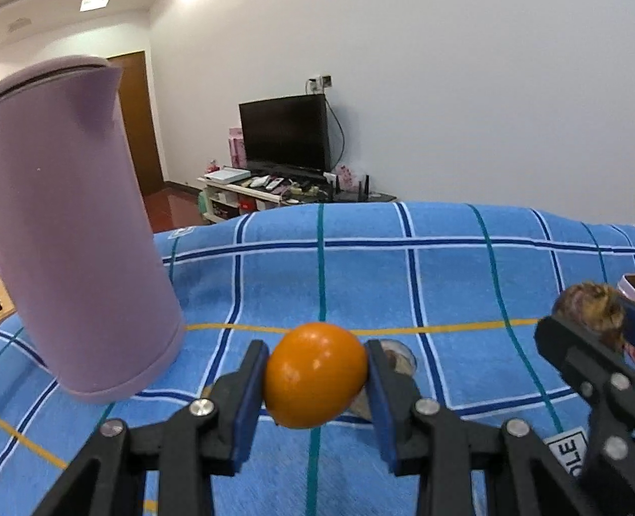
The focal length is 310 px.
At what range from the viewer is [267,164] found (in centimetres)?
198.0

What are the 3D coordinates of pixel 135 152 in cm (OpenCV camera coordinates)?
(-245.4, -146.1, 347.3)

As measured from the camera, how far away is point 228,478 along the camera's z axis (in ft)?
0.42

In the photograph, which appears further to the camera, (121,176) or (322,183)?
(322,183)

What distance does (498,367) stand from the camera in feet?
0.60

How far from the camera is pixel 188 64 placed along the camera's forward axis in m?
2.49

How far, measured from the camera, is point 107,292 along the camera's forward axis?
0.16 meters

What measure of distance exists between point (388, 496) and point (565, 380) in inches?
3.99

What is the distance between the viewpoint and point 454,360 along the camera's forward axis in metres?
0.20

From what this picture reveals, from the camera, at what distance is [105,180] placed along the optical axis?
0.488ft

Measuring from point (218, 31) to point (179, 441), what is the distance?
2871 mm

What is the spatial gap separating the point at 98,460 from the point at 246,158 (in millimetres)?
2317

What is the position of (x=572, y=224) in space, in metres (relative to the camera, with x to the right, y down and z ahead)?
(0.290, -0.042, 0.259)

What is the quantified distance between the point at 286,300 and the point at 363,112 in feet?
4.89

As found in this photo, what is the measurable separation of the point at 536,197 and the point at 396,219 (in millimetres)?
1152

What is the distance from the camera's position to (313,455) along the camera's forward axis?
0.464 ft

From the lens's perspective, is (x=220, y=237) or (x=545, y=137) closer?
(x=220, y=237)

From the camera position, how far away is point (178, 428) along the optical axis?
0.06 metres

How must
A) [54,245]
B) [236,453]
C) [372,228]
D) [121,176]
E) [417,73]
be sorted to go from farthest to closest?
[417,73], [372,228], [121,176], [54,245], [236,453]

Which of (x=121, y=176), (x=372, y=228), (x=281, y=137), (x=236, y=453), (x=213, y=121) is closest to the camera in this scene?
(x=236, y=453)

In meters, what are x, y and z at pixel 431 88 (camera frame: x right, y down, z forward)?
(0.513, -0.773, 1.179)

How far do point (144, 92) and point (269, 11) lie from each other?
271.1cm
